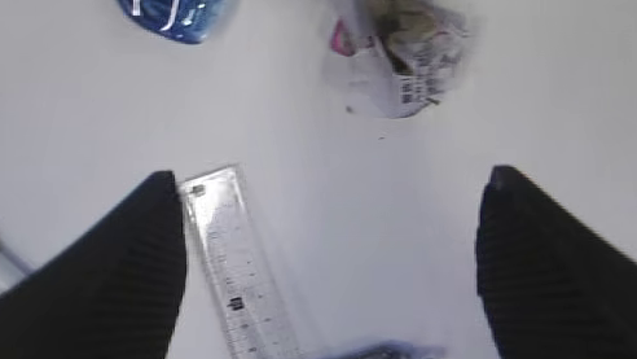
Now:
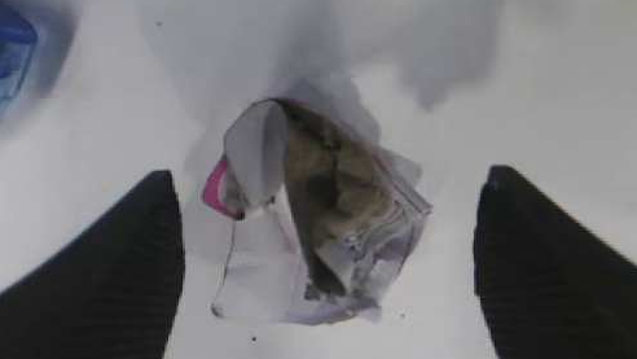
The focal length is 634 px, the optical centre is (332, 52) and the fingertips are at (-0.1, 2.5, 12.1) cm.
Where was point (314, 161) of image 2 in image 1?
[382, 2]
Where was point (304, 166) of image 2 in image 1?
[377, 6]
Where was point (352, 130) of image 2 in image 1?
out of view
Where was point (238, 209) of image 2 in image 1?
[351, 50]
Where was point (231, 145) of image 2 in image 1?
[339, 8]
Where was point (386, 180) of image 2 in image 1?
[431, 13]
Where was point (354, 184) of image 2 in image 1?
[408, 14]
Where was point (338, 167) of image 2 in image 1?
[398, 8]
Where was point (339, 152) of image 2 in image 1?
out of view
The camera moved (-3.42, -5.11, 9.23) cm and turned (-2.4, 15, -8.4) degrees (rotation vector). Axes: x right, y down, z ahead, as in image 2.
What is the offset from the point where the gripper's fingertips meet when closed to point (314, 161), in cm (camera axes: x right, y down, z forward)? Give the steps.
Match in image 1: (382, 2)
Lens distortion: small
With the camera's turn undone = (382, 2) rotated by (2.4, -15, 8.4) degrees = (224, -30)
Parallax in y = -30 - 161 = -191 px
Pixels from centre = -30 - 52 = -82 px
Depth = (focal length × move down - pixels from centre × move ahead) / parallax = (634 × (-5.11) - (-82) × 9.23) / (-191) = (-3239.74 - (-756.86)) / (-191) = -2482.88 / (-191) = 13.0 cm
Right of the camera = (x - centre x) × depth / focal length = (314 - 332) × 13.0 / 634 = -0.4 cm
Down from the camera = (y - centre y) × depth / focal length = (161 - 52) × 13.0 / 634 = 2.2 cm
Offset = (right, down, depth) - fingertips = (-0.4, 2.2, 13.0) - (-0.1, 2.5, 12.1) = (-0.3, -0.3, 0.9) cm
Is that point where the fingertips would close? maybe
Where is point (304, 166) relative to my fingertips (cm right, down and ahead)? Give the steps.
Match in image 1: (377, 6)
Lens distortion: small
With the camera's turn undone = (377, 6) rotated by (2.4, -15, 8.4) degrees = (218, -27)
Parallax in y = -27 - 166 = -193 px
Pixels from centre = -27 - 52 = -79 px
Depth = (focal length × move down - pixels from centre × move ahead) / parallax = (634 × (-5.11) - (-79) × 9.23) / (-193) = (-3239.74 - (-729.17)) / (-193) = -2510.57 / (-193) = 13.0 cm
Right of the camera = (x - centre x) × depth / focal length = (304 - 332) × 13.0 / 634 = -0.6 cm
Down from the camera = (y - centre y) × depth / focal length = (166 - 52) × 13.0 / 634 = 2.3 cm
Offset = (right, down, depth) - fingertips = (-0.6, 2.3, 13.0) - (-0.1, 2.5, 12.1) = (-0.5, -0.2, 0.9) cm
Is that point where the fingertips would close? maybe
